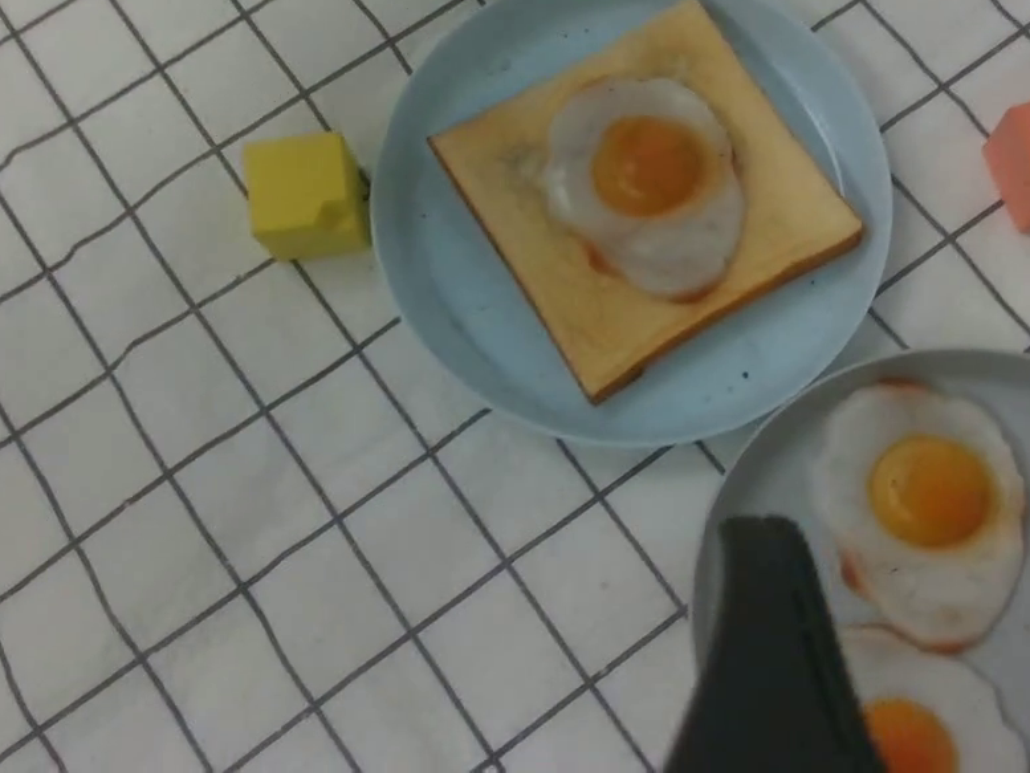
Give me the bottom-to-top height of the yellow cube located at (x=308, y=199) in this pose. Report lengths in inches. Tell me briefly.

It stands 1.3 in high.

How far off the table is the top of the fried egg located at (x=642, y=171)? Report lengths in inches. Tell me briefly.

Its top is 1.0 in up.

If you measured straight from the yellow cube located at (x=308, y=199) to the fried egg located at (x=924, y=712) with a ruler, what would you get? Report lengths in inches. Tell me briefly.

That's roughly 10.6 in.

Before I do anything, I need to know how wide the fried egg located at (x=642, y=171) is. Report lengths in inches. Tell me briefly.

I'd estimate 3.3 in.

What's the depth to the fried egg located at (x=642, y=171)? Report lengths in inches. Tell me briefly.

Its depth is about 17.0 in.

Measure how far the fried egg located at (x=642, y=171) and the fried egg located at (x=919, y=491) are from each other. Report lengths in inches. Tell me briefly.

Best guess: 5.7 in.

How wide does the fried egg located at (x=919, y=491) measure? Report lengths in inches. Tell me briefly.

The fried egg located at (x=919, y=491): about 2.6 in.

